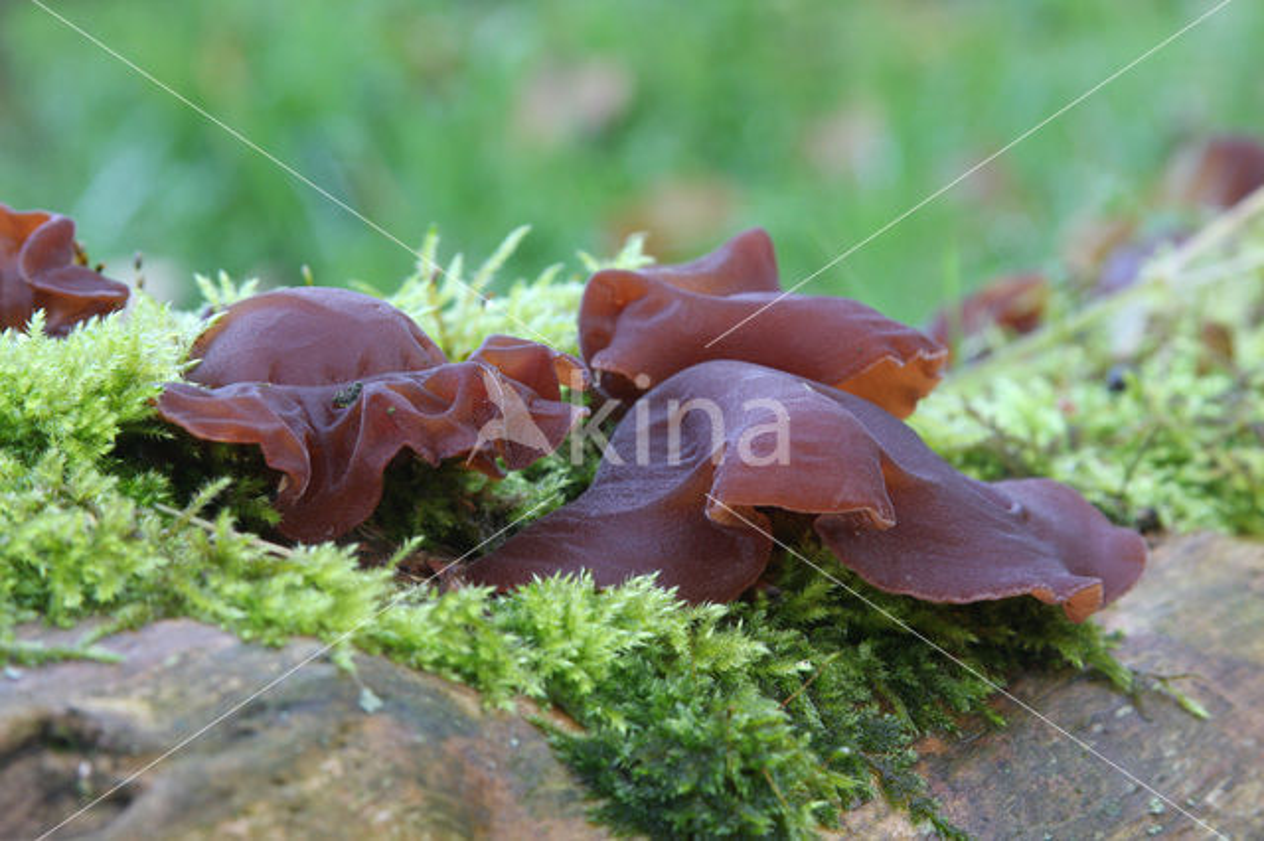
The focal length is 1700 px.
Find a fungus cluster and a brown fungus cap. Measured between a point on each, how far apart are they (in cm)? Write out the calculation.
Fungus cluster: at (672, 453), depth ≈ 17.5 cm
Brown fungus cap: at (816, 480), depth ≈ 15.6 cm
Offset across the image ≈ 1.3 cm
Depth offset = 17.5 - 15.6 = 1.9 cm
Straight-line distance = √(offset across the image² + depth offset²) = √(1.3² + 1.9²) = 2.3 cm
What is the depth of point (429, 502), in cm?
17.6
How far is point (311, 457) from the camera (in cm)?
16.0
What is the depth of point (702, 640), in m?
0.160
